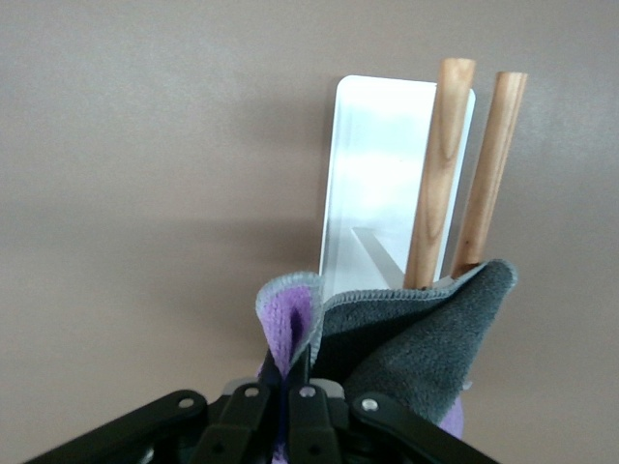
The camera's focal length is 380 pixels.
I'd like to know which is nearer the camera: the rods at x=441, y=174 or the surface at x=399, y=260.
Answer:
rods at x=441, y=174
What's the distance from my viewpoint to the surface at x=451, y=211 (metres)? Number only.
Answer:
0.319
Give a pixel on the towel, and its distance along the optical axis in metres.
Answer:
x=417, y=339, 0.166 meters
